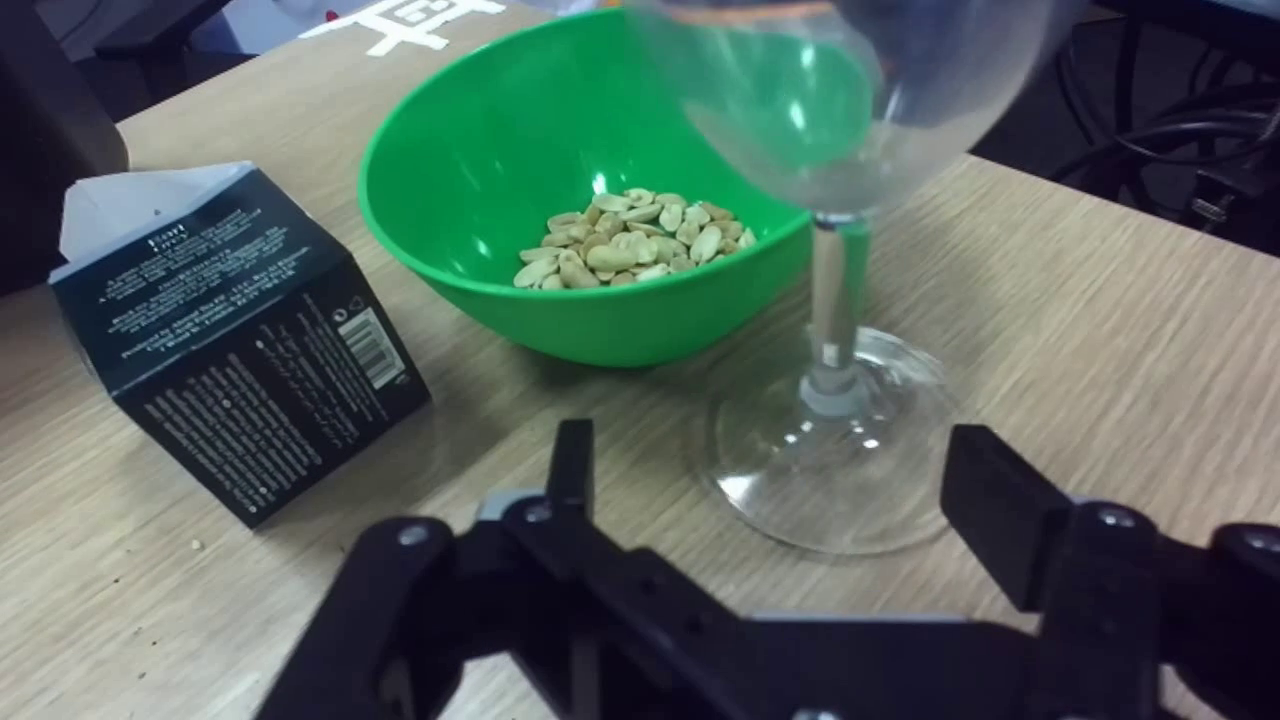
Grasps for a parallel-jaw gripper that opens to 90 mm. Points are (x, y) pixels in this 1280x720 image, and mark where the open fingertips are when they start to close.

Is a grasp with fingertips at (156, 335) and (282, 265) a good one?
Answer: No

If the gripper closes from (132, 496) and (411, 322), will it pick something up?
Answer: No

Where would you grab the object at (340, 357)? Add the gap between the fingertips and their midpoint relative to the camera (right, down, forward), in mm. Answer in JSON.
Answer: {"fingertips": [[89, 377], [337, 230]], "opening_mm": 90, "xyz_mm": [-142, -22, 249]}

